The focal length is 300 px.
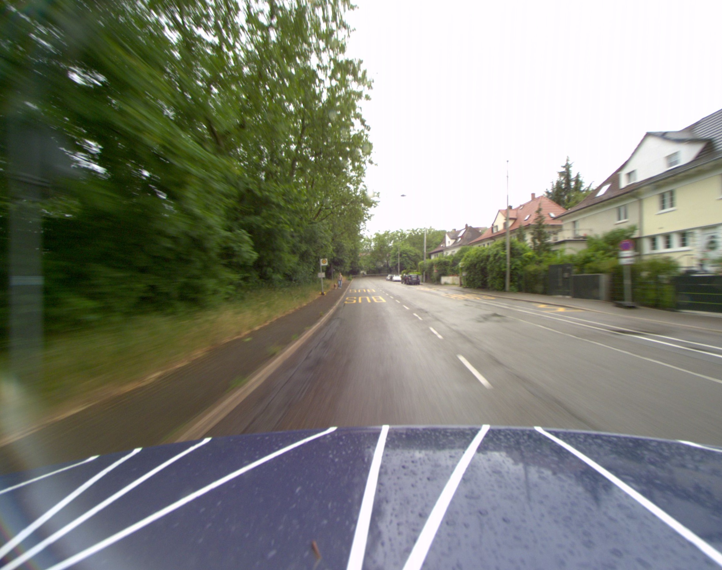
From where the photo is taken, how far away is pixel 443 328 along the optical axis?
8.78m

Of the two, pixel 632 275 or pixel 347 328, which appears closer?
pixel 347 328

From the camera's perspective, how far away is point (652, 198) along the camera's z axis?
18.4 meters

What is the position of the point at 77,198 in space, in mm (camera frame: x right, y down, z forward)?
(-3543, -1089, 4052)

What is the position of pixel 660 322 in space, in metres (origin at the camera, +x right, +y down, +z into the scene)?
(9.49, 1.19, 8.59)

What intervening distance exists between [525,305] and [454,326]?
693 centimetres

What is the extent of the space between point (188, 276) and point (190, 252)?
0.97 meters

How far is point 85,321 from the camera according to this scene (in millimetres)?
5768

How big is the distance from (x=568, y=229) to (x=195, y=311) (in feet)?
92.8

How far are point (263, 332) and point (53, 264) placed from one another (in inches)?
171

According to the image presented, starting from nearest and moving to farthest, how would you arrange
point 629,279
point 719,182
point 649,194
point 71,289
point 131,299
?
point 71,289 → point 131,299 → point 629,279 → point 719,182 → point 649,194

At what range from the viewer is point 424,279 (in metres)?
49.0

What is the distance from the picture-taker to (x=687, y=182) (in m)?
16.0

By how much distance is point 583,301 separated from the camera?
44.5ft

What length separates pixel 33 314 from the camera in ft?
17.2

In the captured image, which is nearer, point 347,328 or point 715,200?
point 347,328

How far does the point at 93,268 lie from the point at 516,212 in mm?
47232

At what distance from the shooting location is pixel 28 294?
517 centimetres

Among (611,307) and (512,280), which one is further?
(512,280)

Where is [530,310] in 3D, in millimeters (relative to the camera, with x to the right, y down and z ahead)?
(7389, 1112, 12280)

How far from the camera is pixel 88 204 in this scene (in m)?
4.27

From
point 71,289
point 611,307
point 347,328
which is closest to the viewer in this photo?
point 71,289

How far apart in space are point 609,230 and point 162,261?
96.0 feet
